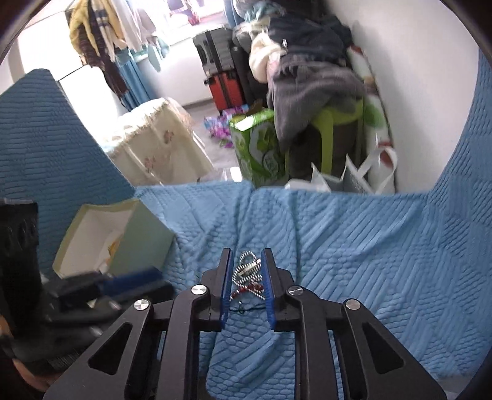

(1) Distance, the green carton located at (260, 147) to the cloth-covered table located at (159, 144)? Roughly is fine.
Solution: 404 mm
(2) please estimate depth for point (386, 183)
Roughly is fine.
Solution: 373 mm
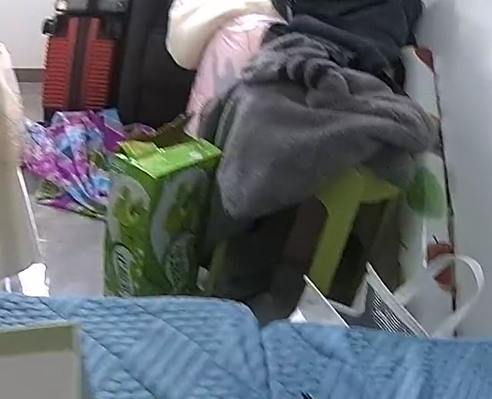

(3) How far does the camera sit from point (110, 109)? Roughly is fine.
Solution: 1479 mm
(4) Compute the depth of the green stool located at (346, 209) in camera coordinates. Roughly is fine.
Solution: 682 mm
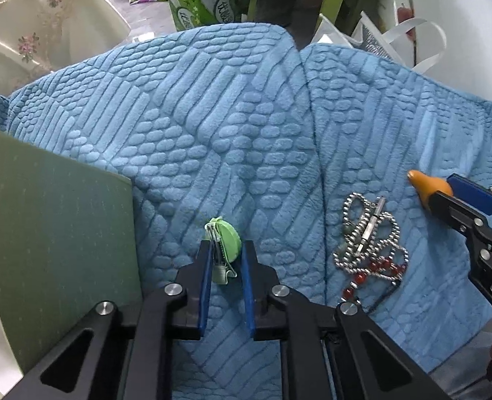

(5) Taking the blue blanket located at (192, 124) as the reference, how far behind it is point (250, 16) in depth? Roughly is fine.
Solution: 355 mm
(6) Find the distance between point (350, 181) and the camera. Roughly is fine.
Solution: 142 mm
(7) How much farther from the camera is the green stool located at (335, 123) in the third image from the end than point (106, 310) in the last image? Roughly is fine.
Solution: 429 mm
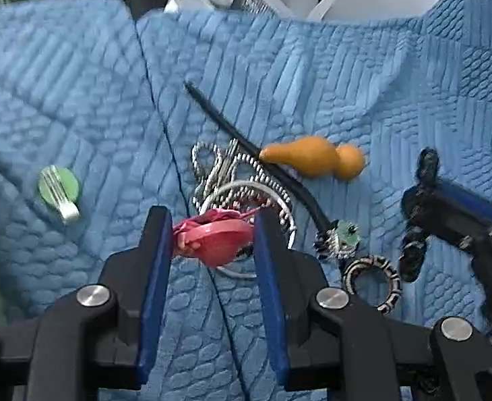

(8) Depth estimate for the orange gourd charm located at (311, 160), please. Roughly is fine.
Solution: 289 mm
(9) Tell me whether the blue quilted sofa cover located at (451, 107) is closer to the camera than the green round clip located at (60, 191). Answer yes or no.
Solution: no
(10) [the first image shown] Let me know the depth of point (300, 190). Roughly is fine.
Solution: 327 mm
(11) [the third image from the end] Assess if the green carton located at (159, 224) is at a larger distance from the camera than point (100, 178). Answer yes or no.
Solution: no
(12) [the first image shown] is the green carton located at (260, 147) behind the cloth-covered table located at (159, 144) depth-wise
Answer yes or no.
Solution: yes
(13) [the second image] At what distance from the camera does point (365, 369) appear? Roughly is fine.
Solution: 361 mm
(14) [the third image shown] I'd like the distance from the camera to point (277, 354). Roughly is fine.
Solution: 131 mm
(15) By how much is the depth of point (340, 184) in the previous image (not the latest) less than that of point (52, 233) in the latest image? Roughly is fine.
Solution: 86 mm
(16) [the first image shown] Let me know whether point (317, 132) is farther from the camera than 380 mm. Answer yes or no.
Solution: yes
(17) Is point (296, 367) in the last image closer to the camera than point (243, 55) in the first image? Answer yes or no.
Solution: yes
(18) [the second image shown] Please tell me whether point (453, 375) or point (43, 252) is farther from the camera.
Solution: point (43, 252)
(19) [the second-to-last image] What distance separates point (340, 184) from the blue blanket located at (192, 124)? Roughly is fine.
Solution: 108 mm
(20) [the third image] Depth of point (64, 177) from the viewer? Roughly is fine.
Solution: 69 mm
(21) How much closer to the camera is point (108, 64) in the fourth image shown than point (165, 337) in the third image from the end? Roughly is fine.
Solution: 79 mm
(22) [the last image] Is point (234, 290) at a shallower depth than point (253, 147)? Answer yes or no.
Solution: yes
